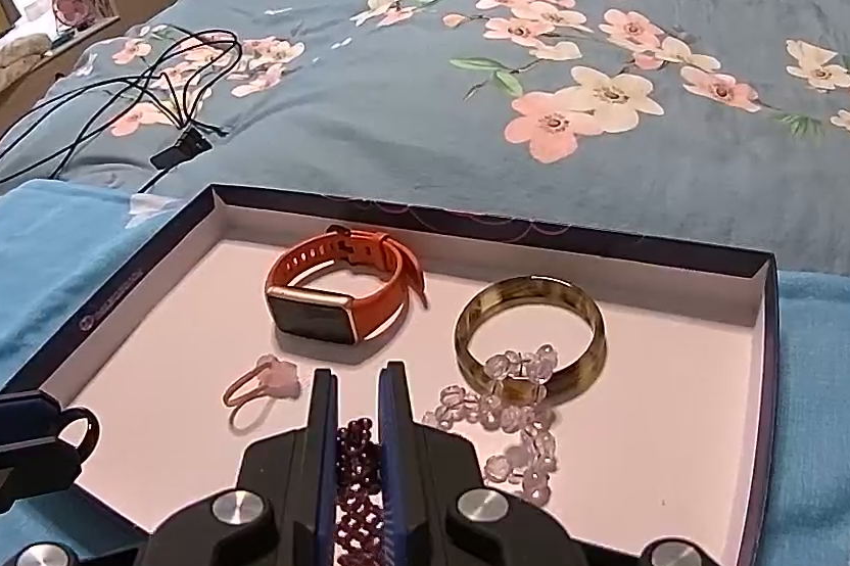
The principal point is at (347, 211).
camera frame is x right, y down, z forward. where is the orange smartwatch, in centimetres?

[-1.0, 3.5, 26.6]

